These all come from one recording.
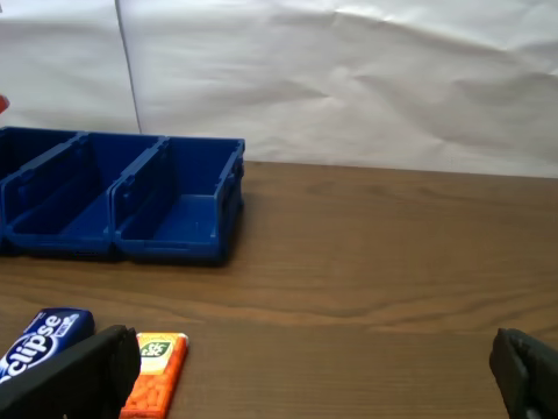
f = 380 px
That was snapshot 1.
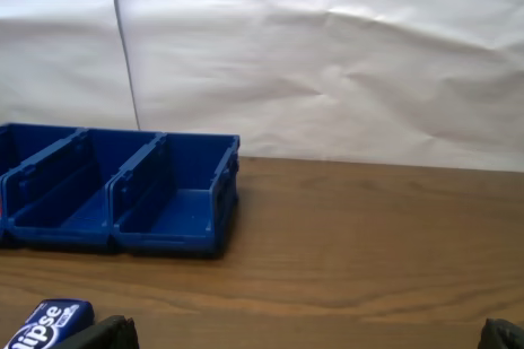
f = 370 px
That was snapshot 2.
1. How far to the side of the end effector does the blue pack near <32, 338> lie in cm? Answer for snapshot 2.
19.7 cm to the left
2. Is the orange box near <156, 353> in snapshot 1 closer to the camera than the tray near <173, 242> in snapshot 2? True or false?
True
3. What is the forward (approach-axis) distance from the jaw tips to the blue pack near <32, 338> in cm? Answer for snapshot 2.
10.5 cm
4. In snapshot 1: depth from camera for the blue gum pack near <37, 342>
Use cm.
25.9 cm
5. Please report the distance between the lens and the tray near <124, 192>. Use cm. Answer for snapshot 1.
35.6 cm
